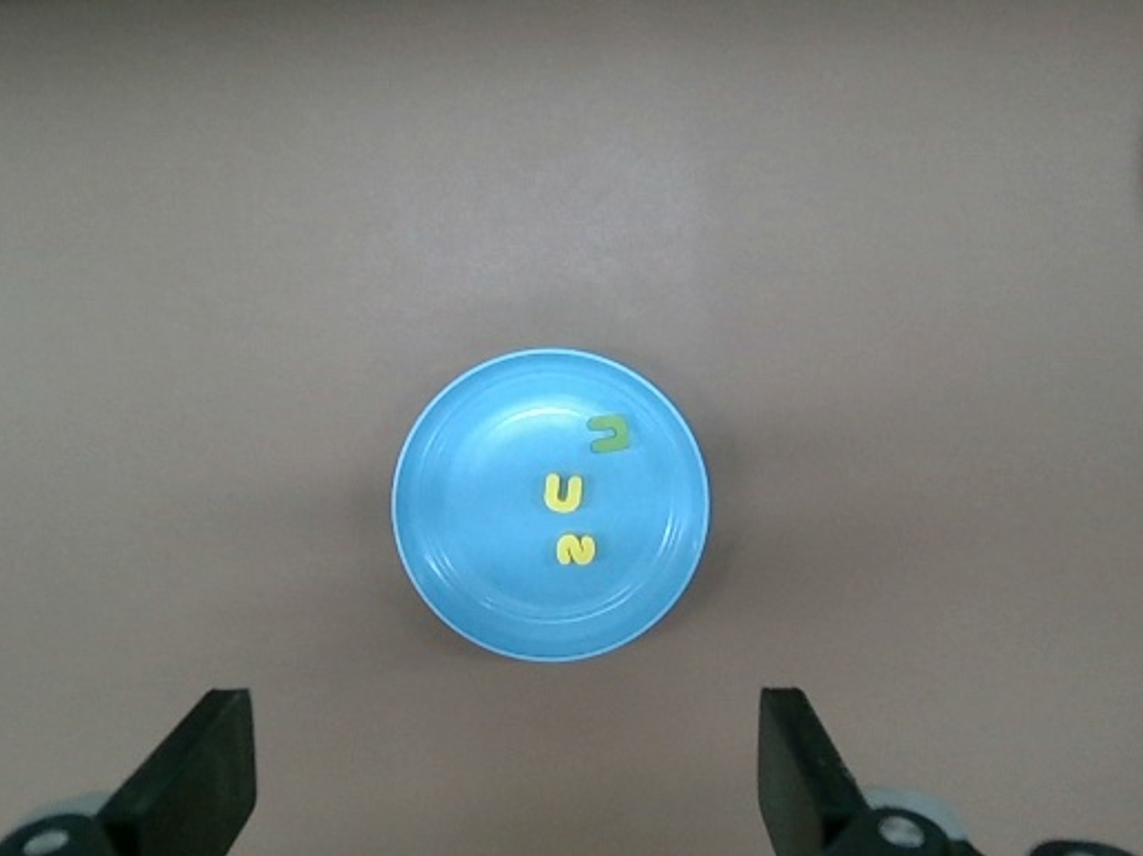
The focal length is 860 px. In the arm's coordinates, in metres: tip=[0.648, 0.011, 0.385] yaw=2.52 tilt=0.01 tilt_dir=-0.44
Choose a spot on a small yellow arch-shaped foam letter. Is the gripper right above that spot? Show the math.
Small yellow arch-shaped foam letter: at (564, 503)
Where the gripper would land: (552, 425)
Gap right in the picture: about 0.008 m
Gap up in the picture: about -0.050 m
Picture right, in the arm's axes = (cos(yaw), sin(yaw)) = (cos(2.52), sin(2.52)) = (-0.813, 0.582)
Picture up, in the arm's axes = (-sin(yaw), cos(yaw)) = (-0.582, -0.813)
Move = gap right * picture right + gap up * picture up = 0.008 * (-0.813, 0.582) + (-0.050) * (-0.582, -0.813) = (0.023, 0.045) m
Goal = tip + move = (0.648, 0.011) + (0.023, 0.045) = (0.671, 0.056) m
Distance to move = sqrt(0.023^2 + 0.045^2) = 0.051 m
Lined up (within 0.02 m)? 0.051 >= 0.02, so no
